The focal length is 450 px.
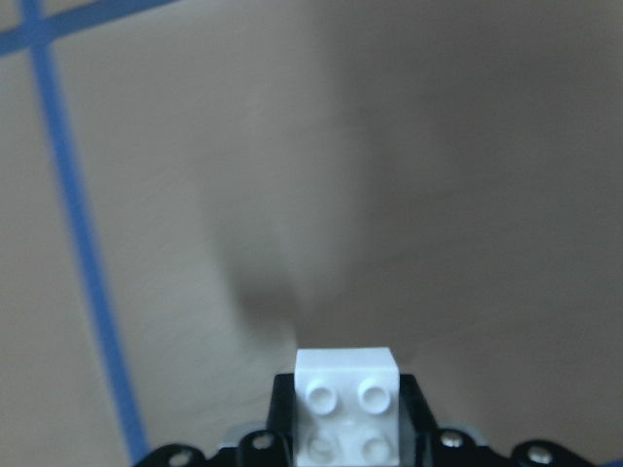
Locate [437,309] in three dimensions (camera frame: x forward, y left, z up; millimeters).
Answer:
(193, -52, -33)

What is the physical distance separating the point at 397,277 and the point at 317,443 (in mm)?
83

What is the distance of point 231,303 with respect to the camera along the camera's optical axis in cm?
19.9

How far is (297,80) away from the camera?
19.5cm

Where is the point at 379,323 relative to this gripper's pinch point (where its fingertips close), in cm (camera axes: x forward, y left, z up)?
(3.5, -1.6, 1.9)

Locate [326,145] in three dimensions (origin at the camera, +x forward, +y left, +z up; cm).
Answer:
(19.4, -0.5, 3.8)

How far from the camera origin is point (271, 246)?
0.646ft

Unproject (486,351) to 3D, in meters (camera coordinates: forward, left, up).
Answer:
(0.193, -0.073, -0.051)

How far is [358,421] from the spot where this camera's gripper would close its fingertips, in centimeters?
2.9

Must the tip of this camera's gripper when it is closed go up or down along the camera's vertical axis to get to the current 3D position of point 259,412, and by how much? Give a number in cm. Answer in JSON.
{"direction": "down", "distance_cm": 2.2}

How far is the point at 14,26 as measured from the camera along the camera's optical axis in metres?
0.201

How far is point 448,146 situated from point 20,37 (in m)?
0.196

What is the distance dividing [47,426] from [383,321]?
160mm

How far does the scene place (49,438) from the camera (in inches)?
8.06

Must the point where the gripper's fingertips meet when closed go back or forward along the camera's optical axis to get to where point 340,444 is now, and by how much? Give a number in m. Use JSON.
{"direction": "back", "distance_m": 0.030}

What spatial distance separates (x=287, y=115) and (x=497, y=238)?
104 millimetres

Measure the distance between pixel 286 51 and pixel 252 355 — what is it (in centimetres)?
13.4

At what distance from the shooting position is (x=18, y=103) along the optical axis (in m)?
0.202

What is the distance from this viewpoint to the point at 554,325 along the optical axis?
0.628ft

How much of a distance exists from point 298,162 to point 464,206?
0.073 m

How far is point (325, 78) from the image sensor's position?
0.194 metres

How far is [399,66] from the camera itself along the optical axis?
0.192 m
